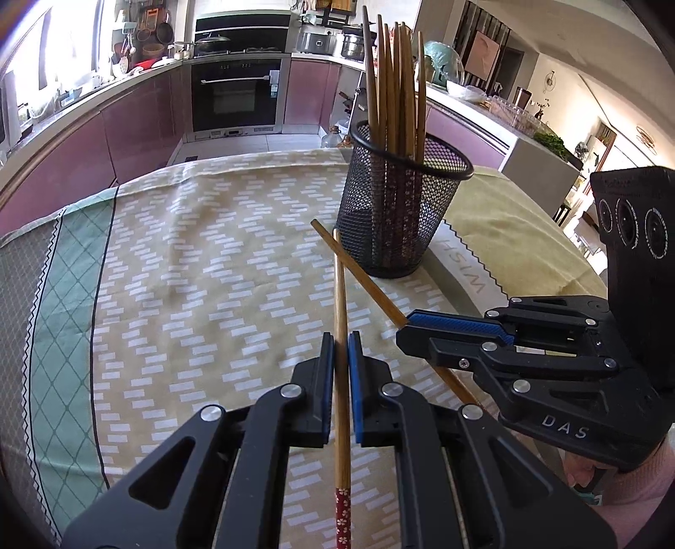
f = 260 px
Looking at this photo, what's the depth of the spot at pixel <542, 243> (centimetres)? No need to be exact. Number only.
30
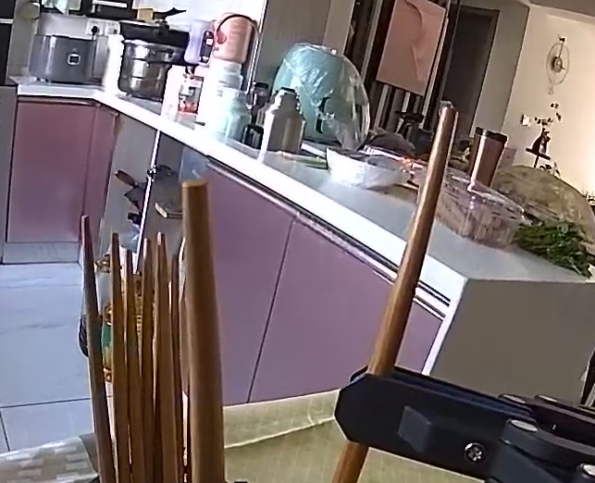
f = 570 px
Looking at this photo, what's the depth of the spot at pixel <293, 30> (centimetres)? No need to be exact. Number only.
186
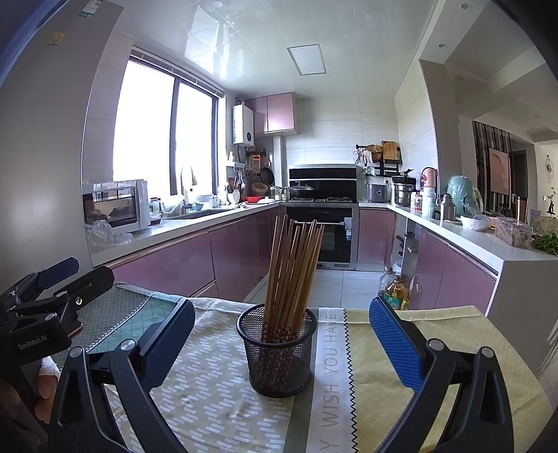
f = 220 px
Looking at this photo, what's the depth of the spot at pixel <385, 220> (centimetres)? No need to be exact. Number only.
215
